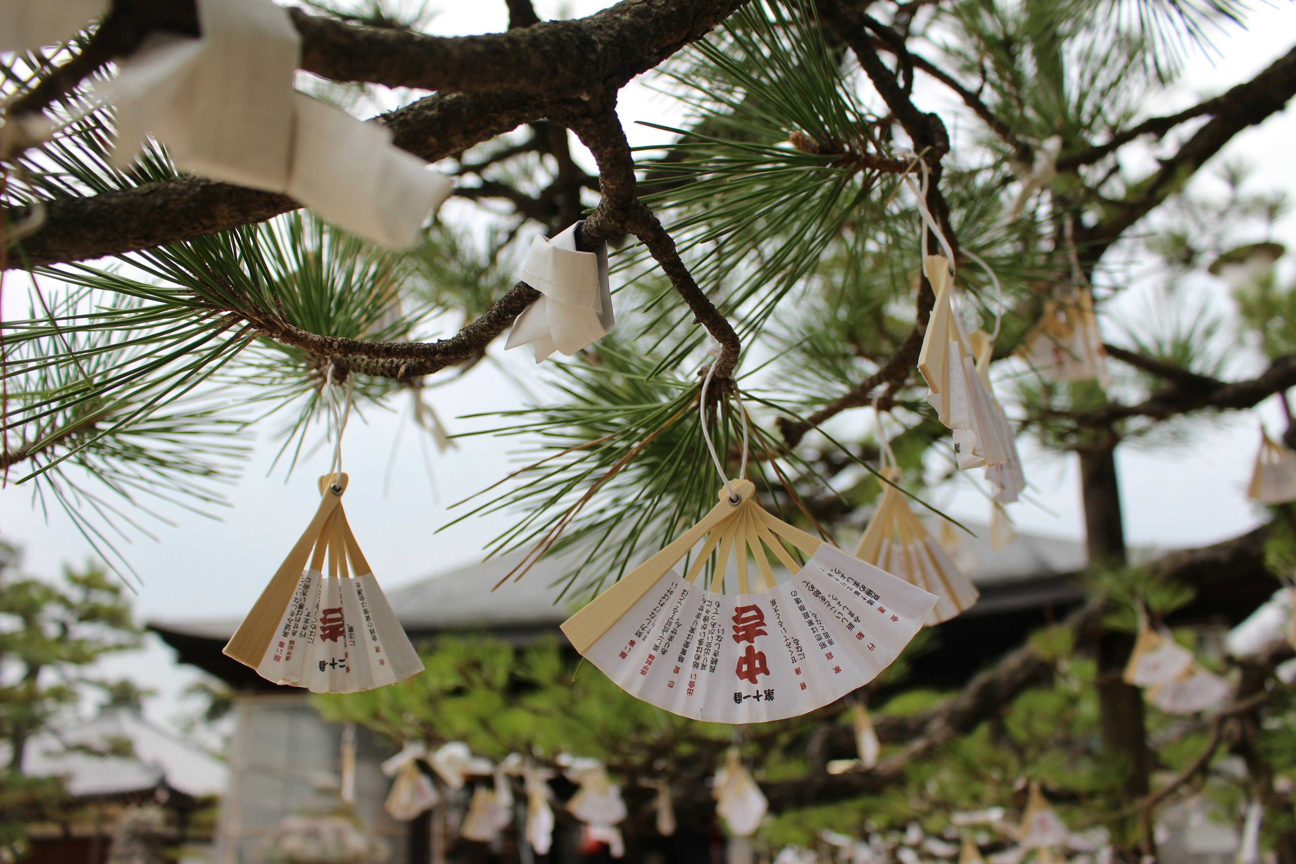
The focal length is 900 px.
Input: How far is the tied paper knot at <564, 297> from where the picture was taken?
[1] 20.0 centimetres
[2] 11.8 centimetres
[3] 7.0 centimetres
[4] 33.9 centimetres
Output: [4] 33.9 centimetres
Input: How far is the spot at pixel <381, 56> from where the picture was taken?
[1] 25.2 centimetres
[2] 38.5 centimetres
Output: [1] 25.2 centimetres
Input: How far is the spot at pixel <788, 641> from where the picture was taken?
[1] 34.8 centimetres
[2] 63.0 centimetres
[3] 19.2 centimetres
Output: [1] 34.8 centimetres
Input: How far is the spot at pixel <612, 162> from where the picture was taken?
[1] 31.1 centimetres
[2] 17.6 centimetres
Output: [1] 31.1 centimetres
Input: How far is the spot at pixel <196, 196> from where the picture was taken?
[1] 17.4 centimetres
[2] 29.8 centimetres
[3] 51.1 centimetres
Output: [2] 29.8 centimetres
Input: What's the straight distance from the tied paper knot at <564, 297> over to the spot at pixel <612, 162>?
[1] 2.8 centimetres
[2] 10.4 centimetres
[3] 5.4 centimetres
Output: [3] 5.4 centimetres
